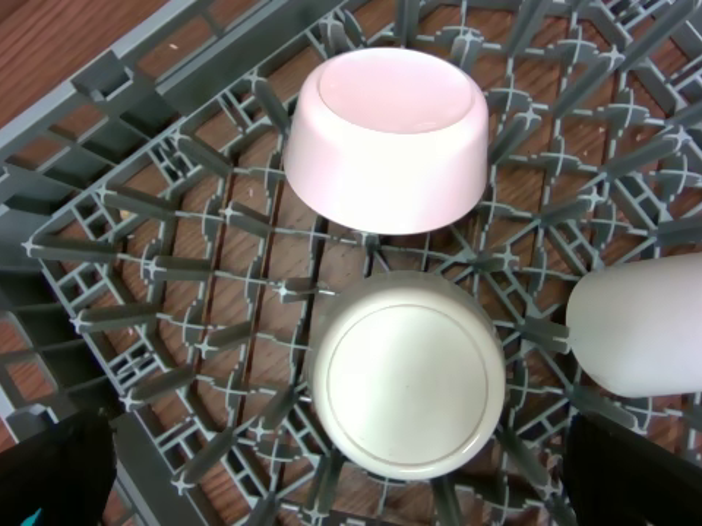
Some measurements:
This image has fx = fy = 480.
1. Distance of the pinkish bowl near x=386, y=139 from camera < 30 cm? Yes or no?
Yes
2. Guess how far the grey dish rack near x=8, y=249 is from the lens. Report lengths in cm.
31.4
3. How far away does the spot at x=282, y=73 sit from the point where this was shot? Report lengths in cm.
34.9
